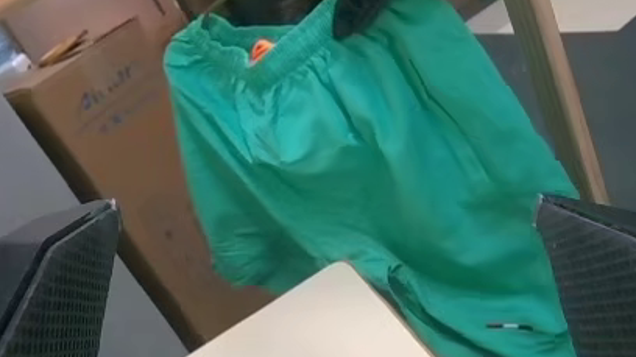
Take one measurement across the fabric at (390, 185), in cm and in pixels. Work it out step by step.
Physical size ≈ 33.6 cm
Edge pixels: (192, 191), (568, 181)
Apparent size = √((568 - 192)² + (191 - 181)²) = 376 px
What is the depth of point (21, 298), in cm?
7.1
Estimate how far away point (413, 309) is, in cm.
53.4
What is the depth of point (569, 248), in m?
0.095
